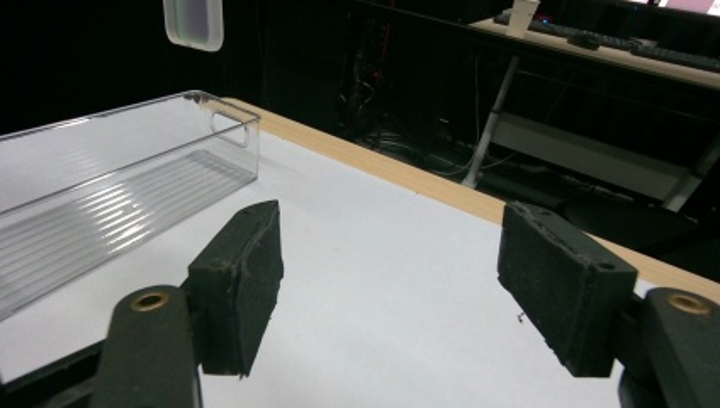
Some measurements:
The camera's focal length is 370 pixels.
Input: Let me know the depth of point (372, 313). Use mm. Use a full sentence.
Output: The depth of point (372, 313) is 281 millimeters.
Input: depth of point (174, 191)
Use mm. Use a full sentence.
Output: In this image, the depth of point (174, 191) is roughly 326 millimeters.
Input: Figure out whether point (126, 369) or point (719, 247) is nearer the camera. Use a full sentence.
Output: Comparing point (719, 247) with point (126, 369), the nearer to the camera is point (126, 369).
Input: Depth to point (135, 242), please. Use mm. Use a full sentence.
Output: From the lens, point (135, 242) is about 303 millimeters away.
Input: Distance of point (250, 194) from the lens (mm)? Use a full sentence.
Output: Relative to the camera, point (250, 194) sits at a depth of 383 millimeters.
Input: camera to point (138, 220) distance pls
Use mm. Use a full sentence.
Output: Along the camera's viewing axis, point (138, 220) is 312 millimeters out.
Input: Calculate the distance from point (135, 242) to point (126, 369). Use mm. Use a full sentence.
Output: The straight-line distance between point (135, 242) and point (126, 369) is 295 millimeters.
